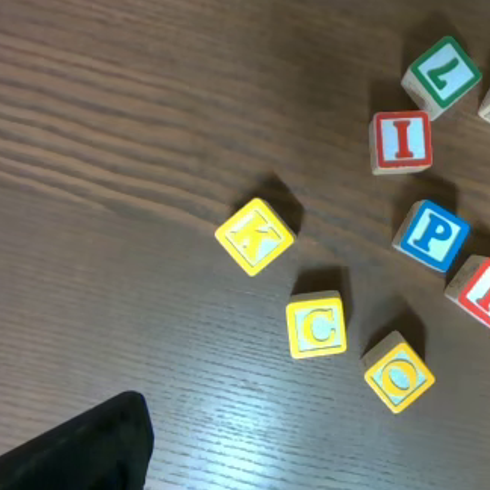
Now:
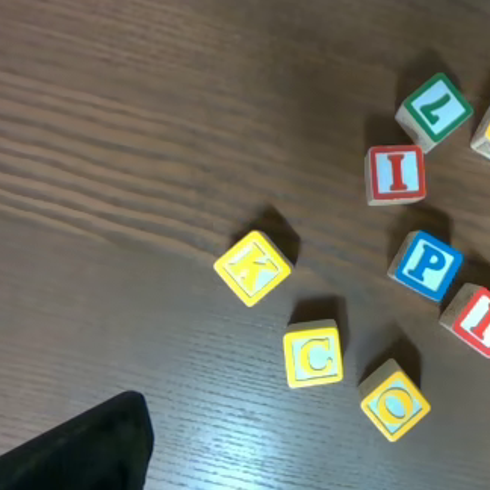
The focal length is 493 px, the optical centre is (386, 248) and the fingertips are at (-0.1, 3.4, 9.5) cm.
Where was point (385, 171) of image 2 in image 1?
[390, 138]
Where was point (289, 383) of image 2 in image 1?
[292, 354]
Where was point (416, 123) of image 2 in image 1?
[423, 88]
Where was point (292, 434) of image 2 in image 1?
[295, 405]
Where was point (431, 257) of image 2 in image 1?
[437, 227]
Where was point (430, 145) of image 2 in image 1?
[437, 112]
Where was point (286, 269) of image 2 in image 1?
[289, 239]
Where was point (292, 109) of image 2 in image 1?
[294, 74]
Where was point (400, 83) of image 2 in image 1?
[406, 47]
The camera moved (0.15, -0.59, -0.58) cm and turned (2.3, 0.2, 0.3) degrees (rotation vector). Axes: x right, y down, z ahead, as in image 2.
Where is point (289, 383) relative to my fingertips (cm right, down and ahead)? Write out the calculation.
Same point in image 1: (292, 354)
Lens distortion: small
Corrected for the turn = (292, 354) rotated by (-2.3, -0.2, -0.3) degrees = (290, 375)
Disparity in y = 375 − 383 = -8 px, too small to triangulate
Depth by eye ≈ 26.2 cm
Right of the camera = (x − centre x) × depth / focal length = (289 − 386) × 26.2 / 493 = -5.2 cm
Down from the camera = (y − centre y) × depth / focal length = (383 − 248) × 26.2 / 493 = 7.2 cm
From the fingertips = (right, down, depth) − fingertips = (-5.2, 7.2, 26.2) − (-0.1, 3.4, 9.5) = (-5.1, 3.8, 16.7) cm
Would the fingertips close on that exact spot? no
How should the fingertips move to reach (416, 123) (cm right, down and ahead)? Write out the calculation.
Same point in image 1: (423, 88)
Lens distortion: small
Corrected for the turn = (423, 88) rotated by (-2.3, -0.2, -0.3) degrees = (420, 109)
Disparity in y = 109 − 123 = -14 px
Pixels from centre = 109 − 248 = -139 px
Depth = (focal length × move down − pixels from centre × move ahead) / disparity = (493 × (-0.59) − (-139) × (-0.58)) / (-14) = (-290.87 − 80.62) / (-14) = -371.49 / (-14) = 26.5 cm
Right of the camera = (x − centre x) × depth / focal length = (416 − 386) × 26.5 / 493 = 1.6 cm
Down from the camera = (y − centre y) × depth / focal length = (123 − 248) × 26.5 / 493 = -6.7 cm
From the fingertips = (right, down, depth) − fingertips = (1.6, -6.7, 26.5) − (-0.1, 3.4, 9.5) = (1.7, -10.1, 17.0) cm
Would the fingertips close on that exact spot? no
